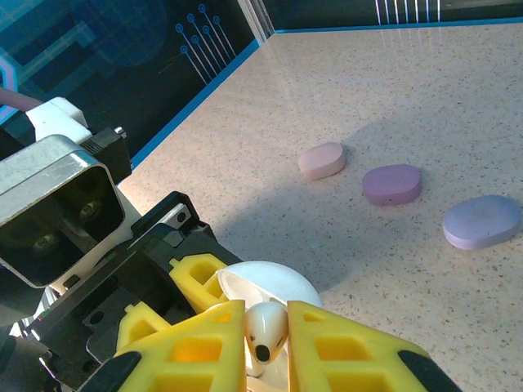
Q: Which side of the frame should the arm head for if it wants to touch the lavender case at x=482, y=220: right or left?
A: right
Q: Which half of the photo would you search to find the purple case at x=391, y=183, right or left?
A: right
